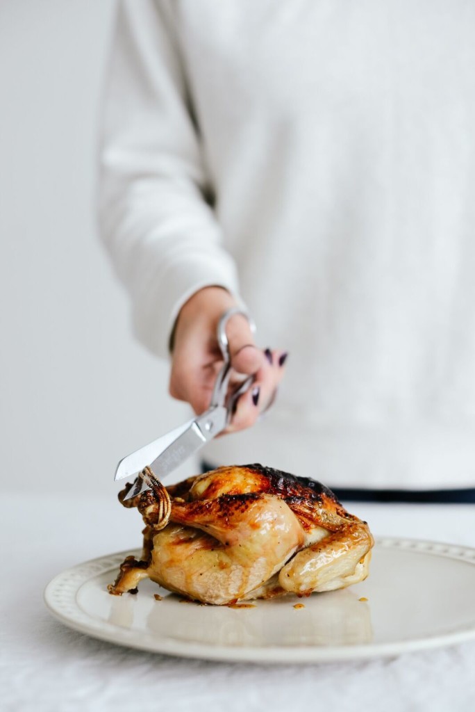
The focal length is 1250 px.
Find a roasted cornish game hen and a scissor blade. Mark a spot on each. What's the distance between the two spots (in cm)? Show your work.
Roasted cornish game hen: at (245, 537), depth ≈ 92.8 cm
Scissor blade: at (183, 446), depth ≈ 104.2 cm
Difference in the image plane ≈ 7.8 cm
Depth difference = 104.2 - 92.8 = 11.4 cm
Straight-line distance = sqrt(difference in the image plane^2 + depth difference^2) = sqrt(7.8^2 + 11.4^2) = 13.8 cm
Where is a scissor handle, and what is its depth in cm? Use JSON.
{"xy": [226, 354], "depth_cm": 119.3}
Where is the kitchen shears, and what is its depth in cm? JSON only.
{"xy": [190, 430], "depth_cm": 105.7}
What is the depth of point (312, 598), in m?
0.945
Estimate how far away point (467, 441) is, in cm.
150.2
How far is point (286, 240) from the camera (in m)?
1.511
